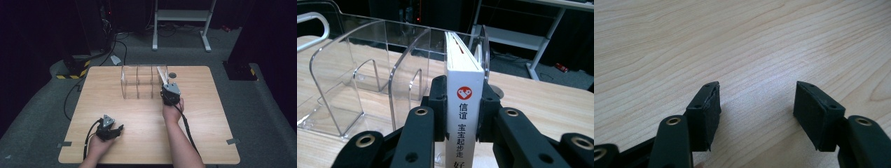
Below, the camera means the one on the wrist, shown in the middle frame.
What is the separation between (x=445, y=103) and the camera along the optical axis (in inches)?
3.04

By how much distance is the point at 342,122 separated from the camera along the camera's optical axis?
198mm

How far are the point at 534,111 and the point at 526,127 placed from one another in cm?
27.2

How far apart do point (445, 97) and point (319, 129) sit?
23.4 centimetres

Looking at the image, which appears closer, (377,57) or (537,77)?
(377,57)

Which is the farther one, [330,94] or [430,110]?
[330,94]

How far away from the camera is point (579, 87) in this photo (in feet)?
4.925

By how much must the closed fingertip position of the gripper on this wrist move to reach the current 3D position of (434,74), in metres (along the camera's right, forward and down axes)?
(-0.034, 0.244, -0.028)

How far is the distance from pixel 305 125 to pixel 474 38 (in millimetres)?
271

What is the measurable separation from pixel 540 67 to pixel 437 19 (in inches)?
52.48

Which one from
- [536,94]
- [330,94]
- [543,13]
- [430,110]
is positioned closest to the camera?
[430,110]

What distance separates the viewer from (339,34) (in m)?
0.251

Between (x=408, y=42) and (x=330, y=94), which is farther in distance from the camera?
(x=408, y=42)

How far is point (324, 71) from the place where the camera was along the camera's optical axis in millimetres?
157

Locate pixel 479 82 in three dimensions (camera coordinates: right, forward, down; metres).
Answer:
(0.016, 0.073, -0.001)

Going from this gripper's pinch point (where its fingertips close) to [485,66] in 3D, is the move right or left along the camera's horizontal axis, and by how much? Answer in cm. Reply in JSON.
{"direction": "right", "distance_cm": 2.2}

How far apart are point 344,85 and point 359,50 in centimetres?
5.3

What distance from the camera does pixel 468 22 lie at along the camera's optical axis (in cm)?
160.8

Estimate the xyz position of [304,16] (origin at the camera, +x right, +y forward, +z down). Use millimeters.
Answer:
(-187, 202, -90)

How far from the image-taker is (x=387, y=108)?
0.261 metres

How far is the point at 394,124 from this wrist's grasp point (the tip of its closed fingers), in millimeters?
91

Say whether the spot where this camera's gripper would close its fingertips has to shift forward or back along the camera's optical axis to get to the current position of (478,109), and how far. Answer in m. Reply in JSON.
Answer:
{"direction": "back", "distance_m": 0.034}

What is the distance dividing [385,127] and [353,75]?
0.087 m

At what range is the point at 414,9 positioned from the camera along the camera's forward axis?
5.226 ft

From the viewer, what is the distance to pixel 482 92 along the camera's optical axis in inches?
3.26

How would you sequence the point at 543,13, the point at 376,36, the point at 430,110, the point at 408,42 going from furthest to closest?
the point at 543,13 → the point at 408,42 → the point at 376,36 → the point at 430,110

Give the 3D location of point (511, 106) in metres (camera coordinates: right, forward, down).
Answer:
(0.129, 0.295, 0.044)
